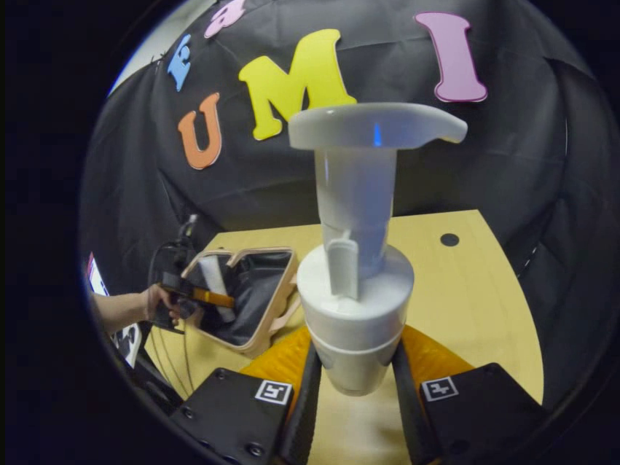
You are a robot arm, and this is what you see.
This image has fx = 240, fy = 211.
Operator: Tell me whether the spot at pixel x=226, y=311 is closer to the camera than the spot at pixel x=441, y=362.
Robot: No.
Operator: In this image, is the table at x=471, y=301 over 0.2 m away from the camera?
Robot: Yes.
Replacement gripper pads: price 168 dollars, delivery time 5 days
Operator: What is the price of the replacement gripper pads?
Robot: 168 dollars
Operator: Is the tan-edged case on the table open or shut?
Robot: Open
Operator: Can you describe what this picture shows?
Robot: A fisheye view of a gripper holding a white plastic object above a pale table, with a hand holding another device by a tan-edged case and colourful letters on a black cloth behind.
